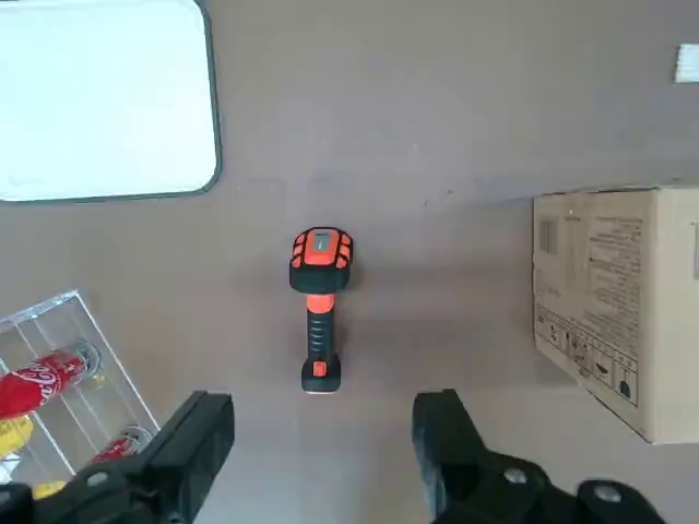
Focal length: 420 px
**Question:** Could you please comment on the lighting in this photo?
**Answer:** The lighting is fairly soft and even, though the white panel at the upper left looks very bright.

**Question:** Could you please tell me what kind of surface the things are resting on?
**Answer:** A plain, smooth greyish surface

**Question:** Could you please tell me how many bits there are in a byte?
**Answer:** Eight bits

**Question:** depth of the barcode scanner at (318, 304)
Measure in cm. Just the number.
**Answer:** 48

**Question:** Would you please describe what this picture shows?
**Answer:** A black and orange handheld scanner lies between two dark gripper fingers, with a cardboard box on the right, a clear container of red bottles on the left and a white panel with a dark border at the upper left.

